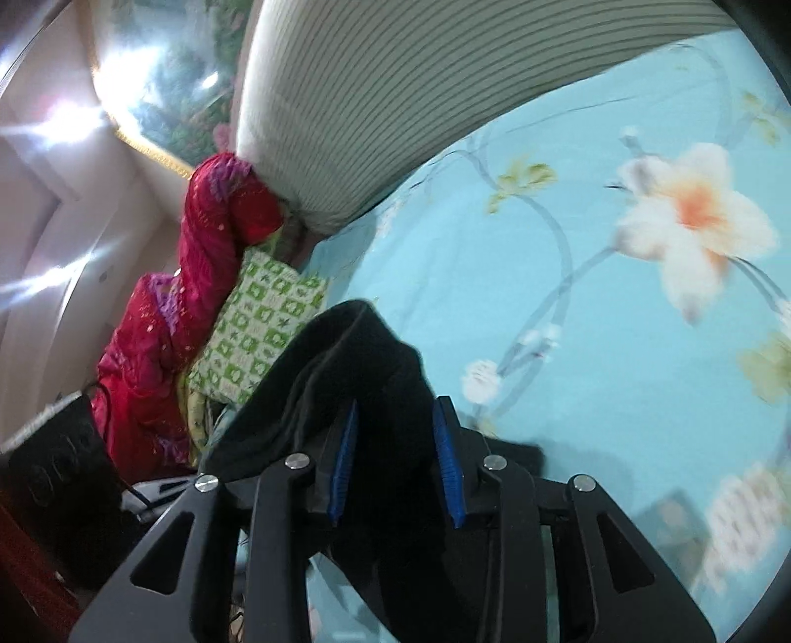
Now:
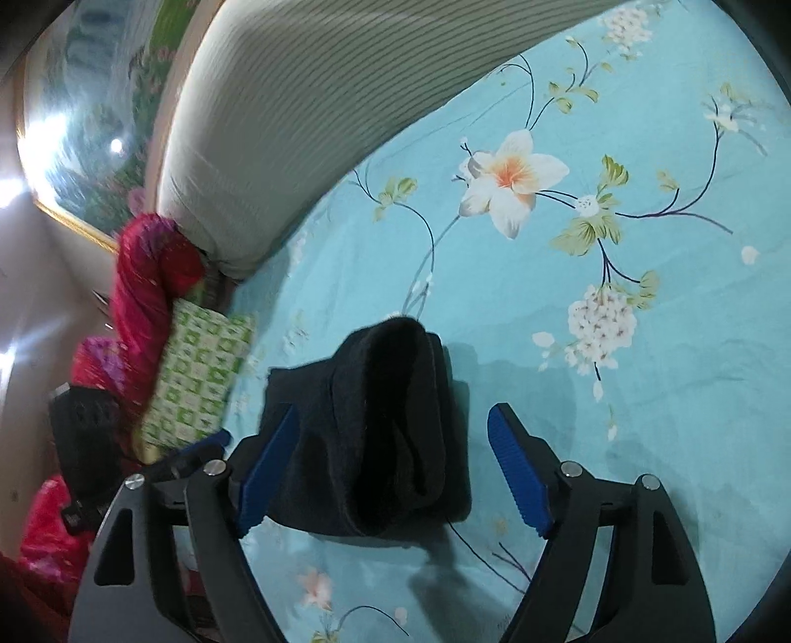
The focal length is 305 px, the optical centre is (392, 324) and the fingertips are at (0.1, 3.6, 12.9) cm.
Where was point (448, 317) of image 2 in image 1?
[565, 412]
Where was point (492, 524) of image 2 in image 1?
out of view
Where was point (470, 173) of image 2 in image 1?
[636, 185]
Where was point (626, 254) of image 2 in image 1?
out of view
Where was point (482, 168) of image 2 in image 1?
[656, 184]
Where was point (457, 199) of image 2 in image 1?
[610, 219]
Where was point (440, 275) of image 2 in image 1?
[570, 337]
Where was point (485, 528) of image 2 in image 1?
out of view
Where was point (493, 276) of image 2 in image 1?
[648, 375]
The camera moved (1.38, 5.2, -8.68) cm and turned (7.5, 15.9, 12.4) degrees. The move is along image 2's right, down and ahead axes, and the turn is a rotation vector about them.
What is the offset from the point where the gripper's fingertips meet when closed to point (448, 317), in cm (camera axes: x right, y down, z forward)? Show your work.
Same point in image 1: (565, 412)
Lens distortion: significant, but it mostly cancels in the depth
With the camera's turn undone = (565, 412) rotated by (-7.5, -15.9, -12.4) degrees = (488, 416)
Parallax in y = 416 − 317 = 99 px
Pixels from centre = 416 − 324 = 92 px
Depth = (focal length × move down − pixels from centre × move ahead) / parallax = (305 × 5.2 − 92 × (-8.68)) / 99 = (1586 − (-798.56)) / 99 = 2384.56 / 99 = 24.1 cm
Right of the camera = (x − centre x) × depth / focal length = (448 − 392) × 24.1 / 305 = 4.4 cm
Down from the camera = (y − centre y) × depth / focal length = (317 − 324) × 24.1 / 305 = -0.6 cm
Offset = (right, down, depth) − fingertips = (4.4, -0.6, 24.1) − (0.1, 3.6, 12.9) = (4.3, -4.2, 11.2) cm
Would the fingertips close on that exact spot? no
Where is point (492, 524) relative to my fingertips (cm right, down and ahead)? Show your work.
Same point in image 1: out of view, so can't triangulate
Depth by eye ≈ 14.4 cm
Right of the camera ≈ 5.9 cm
Down from the camera ≈ 11.7 cm
Offset = (right, down, depth) − fingertips = (5.9, 11.7, 14.4) − (0.1, 3.6, 12.9) = (5.8, 8.1, 1.5) cm
Would the fingertips close on that exact spot? no
